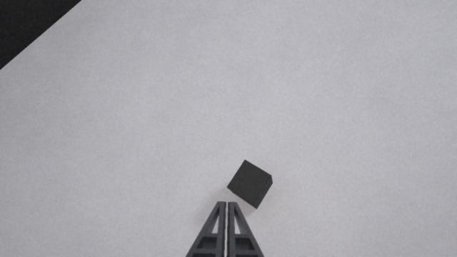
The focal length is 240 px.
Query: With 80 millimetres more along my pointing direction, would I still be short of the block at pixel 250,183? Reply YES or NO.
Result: NO
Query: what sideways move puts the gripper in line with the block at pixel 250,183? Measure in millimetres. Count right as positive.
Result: +15
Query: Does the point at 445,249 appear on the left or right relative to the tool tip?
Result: right
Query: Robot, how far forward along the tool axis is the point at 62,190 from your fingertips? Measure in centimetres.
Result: 8.0
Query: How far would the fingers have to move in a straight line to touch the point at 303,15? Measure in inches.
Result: 8.2
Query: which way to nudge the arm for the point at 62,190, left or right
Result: left
